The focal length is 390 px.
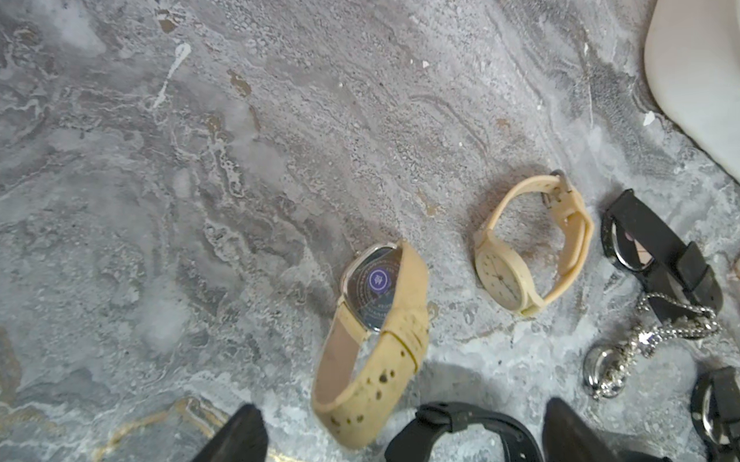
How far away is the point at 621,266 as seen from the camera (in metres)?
0.21

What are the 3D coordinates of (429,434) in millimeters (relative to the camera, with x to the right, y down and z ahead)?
(26, 79, 168)

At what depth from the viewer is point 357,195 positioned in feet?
0.58

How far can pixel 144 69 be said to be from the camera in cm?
15.5

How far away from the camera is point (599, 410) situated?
210 mm

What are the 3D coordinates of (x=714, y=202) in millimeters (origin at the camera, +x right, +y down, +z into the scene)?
(236, -18, 245)

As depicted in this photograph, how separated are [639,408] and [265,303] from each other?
0.705ft

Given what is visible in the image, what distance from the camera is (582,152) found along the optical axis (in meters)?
0.21

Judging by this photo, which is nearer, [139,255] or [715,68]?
[139,255]

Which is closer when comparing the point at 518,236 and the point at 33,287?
the point at 33,287

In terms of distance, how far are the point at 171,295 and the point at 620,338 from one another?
22.9 centimetres

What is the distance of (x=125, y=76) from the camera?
153 millimetres

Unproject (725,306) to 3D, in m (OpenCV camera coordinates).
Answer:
(0.238, 0.047, 0.244)

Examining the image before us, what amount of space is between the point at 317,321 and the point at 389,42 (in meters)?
0.13

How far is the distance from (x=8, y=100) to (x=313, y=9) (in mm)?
116

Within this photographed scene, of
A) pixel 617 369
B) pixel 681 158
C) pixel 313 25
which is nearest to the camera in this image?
pixel 313 25

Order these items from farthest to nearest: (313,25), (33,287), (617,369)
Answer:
1. (617,369)
2. (313,25)
3. (33,287)

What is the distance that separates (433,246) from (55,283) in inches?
5.69

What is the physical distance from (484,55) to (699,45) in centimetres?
11.7

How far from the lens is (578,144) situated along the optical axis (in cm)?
21.3

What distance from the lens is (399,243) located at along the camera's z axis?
0.18 m

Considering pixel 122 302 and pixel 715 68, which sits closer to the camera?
pixel 122 302

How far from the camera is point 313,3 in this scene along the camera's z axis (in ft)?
0.57
